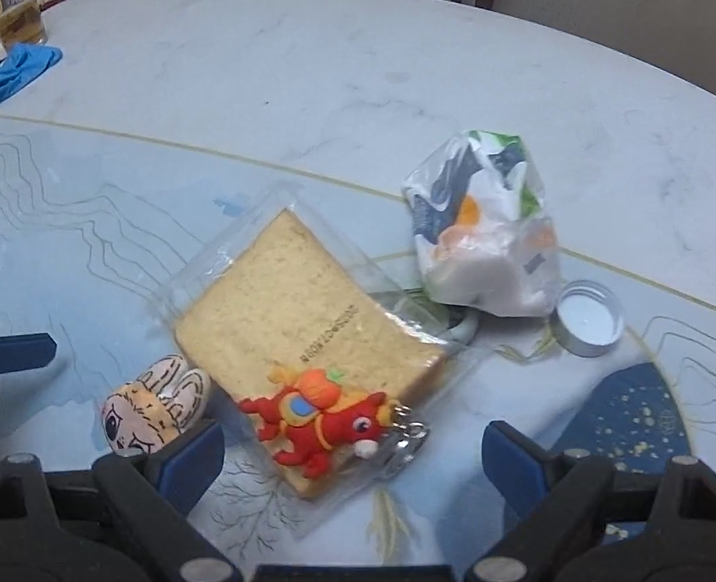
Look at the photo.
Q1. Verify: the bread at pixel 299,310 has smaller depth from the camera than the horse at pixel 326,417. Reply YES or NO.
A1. NO

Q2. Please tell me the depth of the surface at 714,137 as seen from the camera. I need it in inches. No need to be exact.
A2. Estimated at 14in.

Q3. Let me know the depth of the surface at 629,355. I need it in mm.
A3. Close to 232mm.

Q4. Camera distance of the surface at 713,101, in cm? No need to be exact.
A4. It's 38cm away.

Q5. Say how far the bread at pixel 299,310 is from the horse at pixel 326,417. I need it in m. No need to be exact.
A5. Looks like 0.05m.

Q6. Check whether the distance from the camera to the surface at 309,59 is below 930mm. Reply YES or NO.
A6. YES

